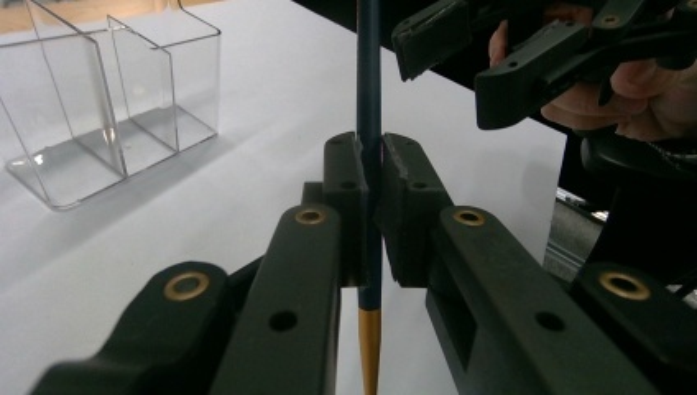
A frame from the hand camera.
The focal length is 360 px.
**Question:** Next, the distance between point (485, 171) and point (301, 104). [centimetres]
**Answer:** roughly 20.1 centimetres

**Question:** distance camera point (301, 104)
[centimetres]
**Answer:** roughly 36.7 centimetres

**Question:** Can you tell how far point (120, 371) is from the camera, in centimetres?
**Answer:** roughly 3.9 centimetres

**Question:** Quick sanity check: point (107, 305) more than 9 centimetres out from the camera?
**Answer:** yes

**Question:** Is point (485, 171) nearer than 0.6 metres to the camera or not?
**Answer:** yes

